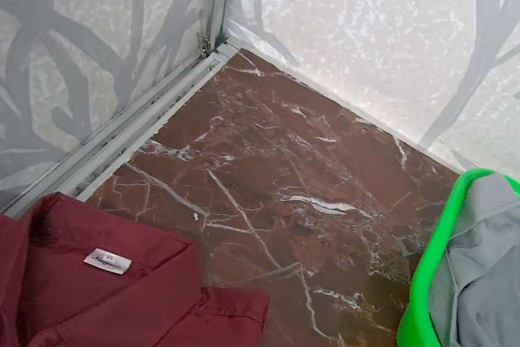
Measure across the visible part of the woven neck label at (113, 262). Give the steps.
Actual size ≈ 3.4 cm
Opposite edges: (89, 254), (128, 268)
Size in the image = √((128 − 89)² + (268 − 254)²) = 41 px
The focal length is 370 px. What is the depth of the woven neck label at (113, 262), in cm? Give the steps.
Depth = focal length × actual size / size in the image = 370 × 3.4 / 41 = 30.7 cm
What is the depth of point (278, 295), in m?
0.378
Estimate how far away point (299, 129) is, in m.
0.519
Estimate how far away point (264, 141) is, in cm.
48.5
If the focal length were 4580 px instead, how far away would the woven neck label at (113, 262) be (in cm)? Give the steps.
Depth = focal length × actual size / size in the image = 4580 × 3.4 / 41 = 379.8 cm
